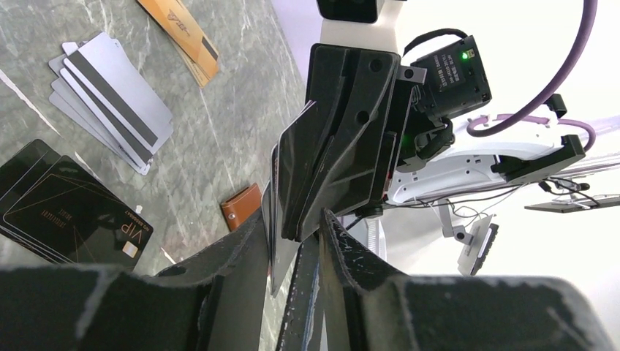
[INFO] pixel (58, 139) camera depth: 0.20 metres
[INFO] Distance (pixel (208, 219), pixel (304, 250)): 0.25 metres
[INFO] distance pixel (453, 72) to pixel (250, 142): 0.28 metres
